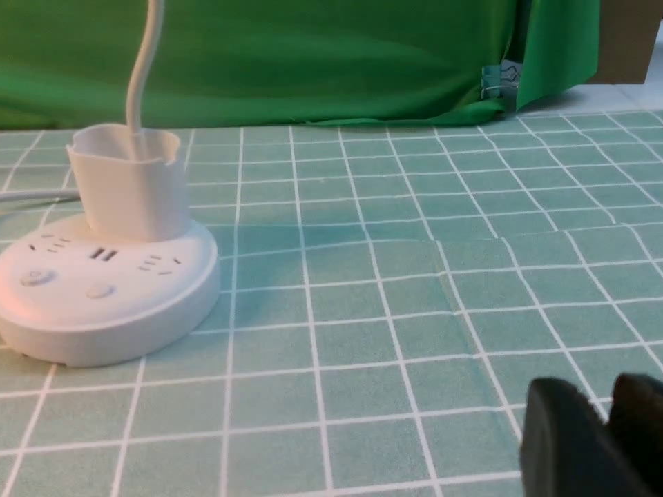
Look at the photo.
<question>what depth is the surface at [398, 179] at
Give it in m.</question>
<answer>Somewhere near 0.541 metres.</answer>
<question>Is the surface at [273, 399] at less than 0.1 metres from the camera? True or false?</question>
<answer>false</answer>
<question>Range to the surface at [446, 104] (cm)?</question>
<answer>63.1 centimetres from the camera.</answer>
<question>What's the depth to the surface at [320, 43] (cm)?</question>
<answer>It's 59.7 centimetres away.</answer>
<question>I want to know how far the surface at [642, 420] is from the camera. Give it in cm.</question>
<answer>Its depth is about 10.8 centimetres.</answer>
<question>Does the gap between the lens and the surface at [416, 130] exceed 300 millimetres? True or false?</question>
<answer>true</answer>
